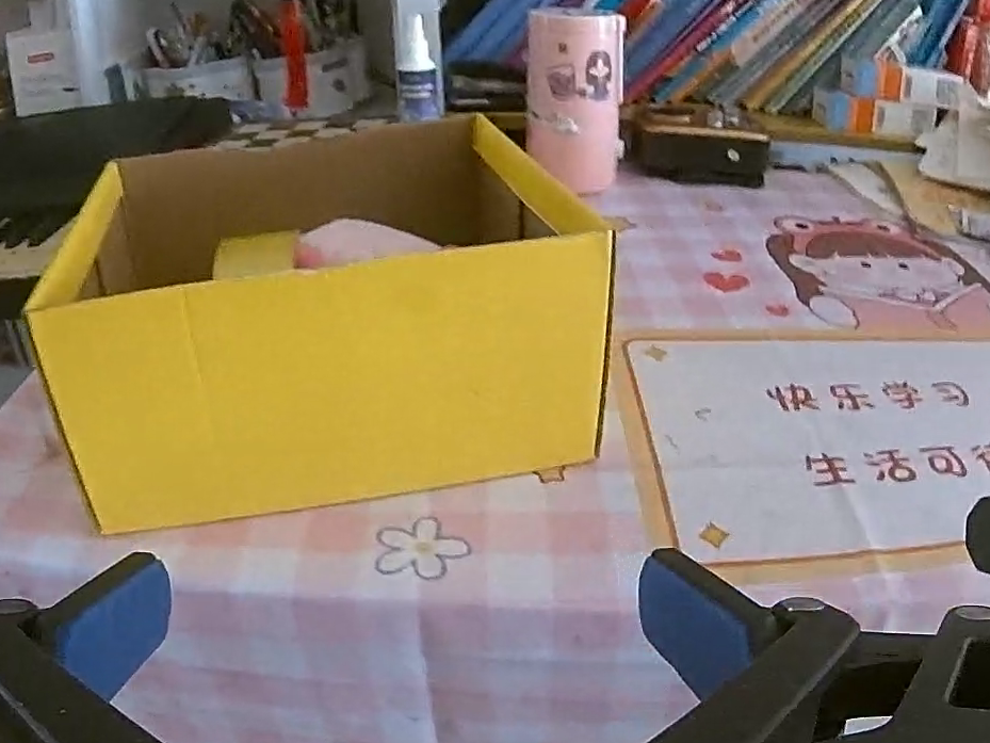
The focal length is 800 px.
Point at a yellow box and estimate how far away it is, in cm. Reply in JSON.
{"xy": [327, 368], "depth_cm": 31.6}
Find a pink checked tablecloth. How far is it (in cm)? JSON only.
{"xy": [297, 656], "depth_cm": 32.6}
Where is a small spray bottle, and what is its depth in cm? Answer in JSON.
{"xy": [419, 71], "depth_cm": 64.3}
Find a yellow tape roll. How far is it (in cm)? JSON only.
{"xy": [256, 254], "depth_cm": 40.5}
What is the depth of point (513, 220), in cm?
43.3
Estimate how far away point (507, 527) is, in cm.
33.9
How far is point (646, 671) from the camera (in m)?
0.31
